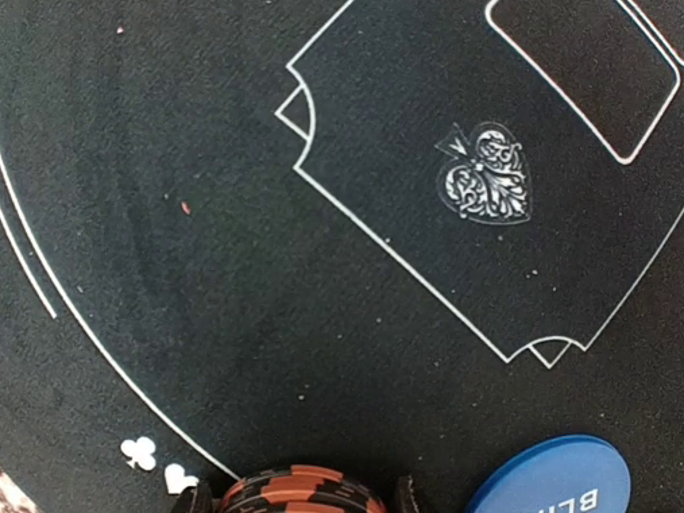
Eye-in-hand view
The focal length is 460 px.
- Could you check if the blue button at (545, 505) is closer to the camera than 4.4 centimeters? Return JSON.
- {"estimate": false}
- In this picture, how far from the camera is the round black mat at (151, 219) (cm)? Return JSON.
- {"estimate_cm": 8.4}
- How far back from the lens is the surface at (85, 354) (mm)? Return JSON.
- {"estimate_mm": 86}
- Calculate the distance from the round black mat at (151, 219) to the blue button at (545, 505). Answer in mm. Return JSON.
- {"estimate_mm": 109}
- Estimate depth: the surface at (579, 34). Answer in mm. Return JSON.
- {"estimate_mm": 85}
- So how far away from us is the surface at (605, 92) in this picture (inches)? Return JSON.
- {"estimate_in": 3.4}
